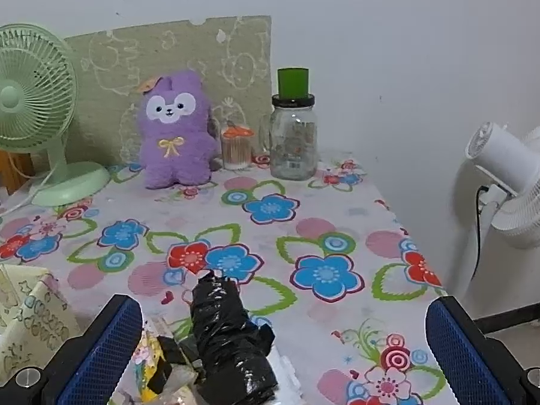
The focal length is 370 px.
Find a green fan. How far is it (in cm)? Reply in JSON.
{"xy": [21, 77], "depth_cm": 42.8}
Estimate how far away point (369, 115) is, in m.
0.74
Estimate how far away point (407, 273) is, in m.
0.40
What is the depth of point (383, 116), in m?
0.75
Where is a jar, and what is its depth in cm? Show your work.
Location: (294, 158)
Endpoints: (292, 98), (294, 179)
Apparent span = sqrt((294 - 292)^2 + (179 - 98)^2) = 81 px
True span ≈ 13.8 cm
Depth = focal length * true span / apparent span = 370 * 13.8 / 81 = 63.0 cm
